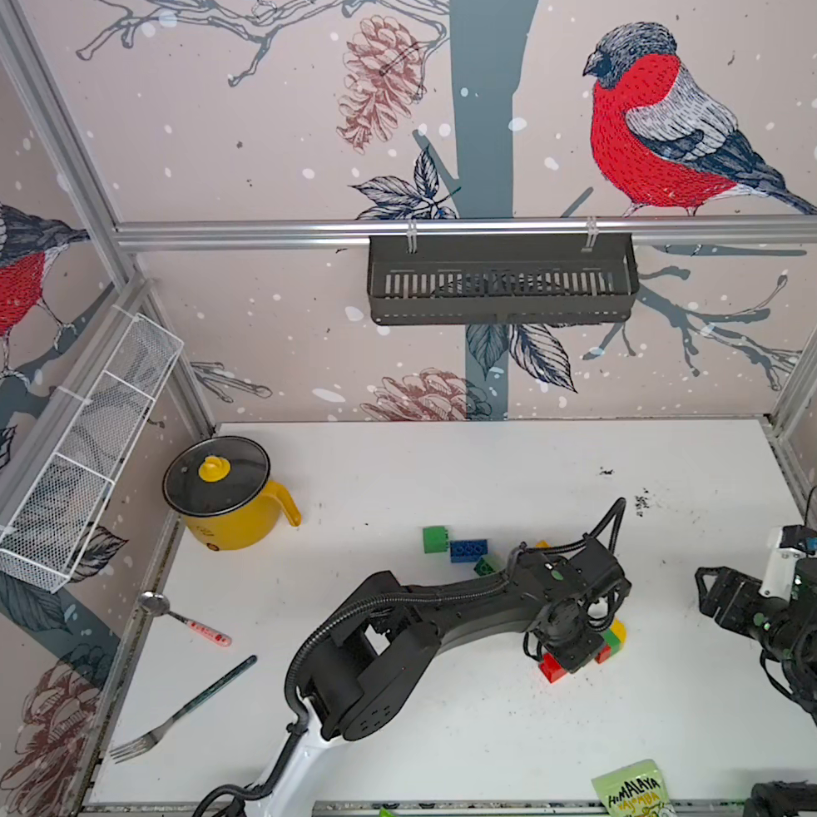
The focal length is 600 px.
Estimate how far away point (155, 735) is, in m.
0.841
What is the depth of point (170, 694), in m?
0.878
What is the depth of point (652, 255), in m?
1.008
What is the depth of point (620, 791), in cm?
79.2
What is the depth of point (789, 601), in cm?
64.1
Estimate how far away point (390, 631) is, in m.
0.573
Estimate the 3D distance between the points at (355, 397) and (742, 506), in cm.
77.1
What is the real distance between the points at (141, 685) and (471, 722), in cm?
49.4
